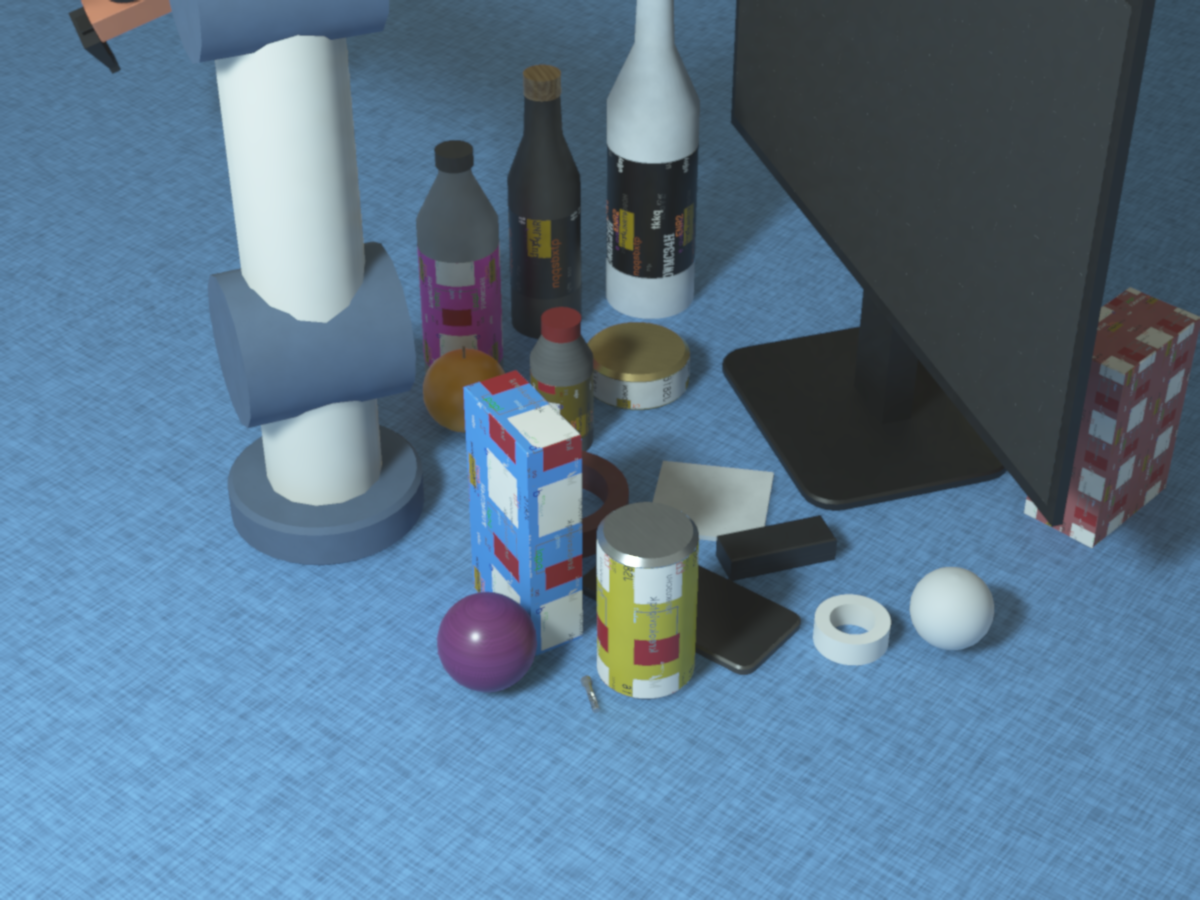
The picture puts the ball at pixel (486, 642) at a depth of one hundred thirty centimetres.
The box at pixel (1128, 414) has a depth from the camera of one hundred forty-one centimetres.
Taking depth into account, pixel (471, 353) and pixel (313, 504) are nineteen centimetres apart.
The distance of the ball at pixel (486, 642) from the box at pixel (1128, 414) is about forty-eight centimetres.
